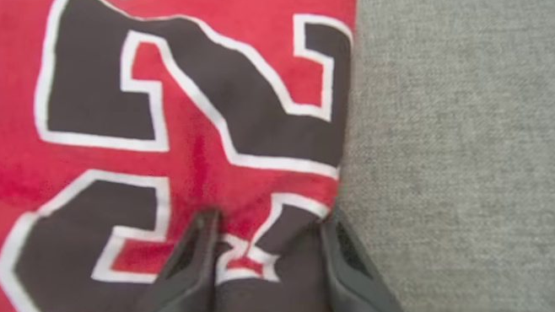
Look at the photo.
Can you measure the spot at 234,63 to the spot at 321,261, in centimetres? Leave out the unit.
5.1

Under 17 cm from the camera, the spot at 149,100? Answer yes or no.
yes

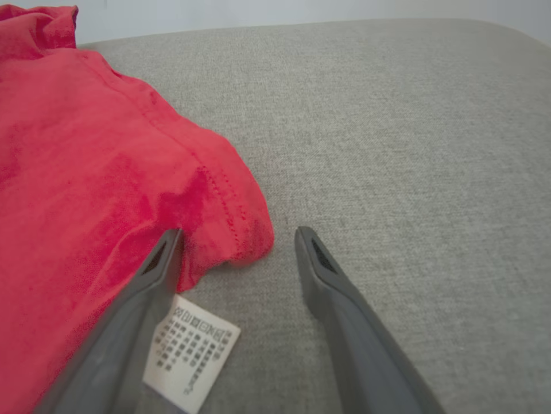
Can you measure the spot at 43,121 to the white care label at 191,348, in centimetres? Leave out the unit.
14.0

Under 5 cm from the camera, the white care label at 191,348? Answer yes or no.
no

